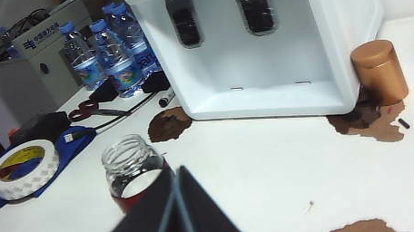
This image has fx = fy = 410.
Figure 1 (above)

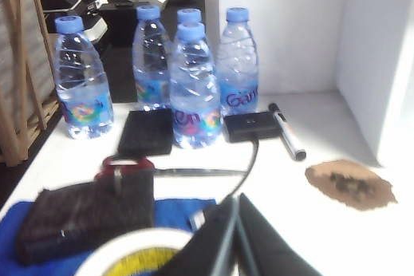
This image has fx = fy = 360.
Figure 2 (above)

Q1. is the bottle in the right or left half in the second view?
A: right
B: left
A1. B

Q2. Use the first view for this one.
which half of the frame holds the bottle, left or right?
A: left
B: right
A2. A

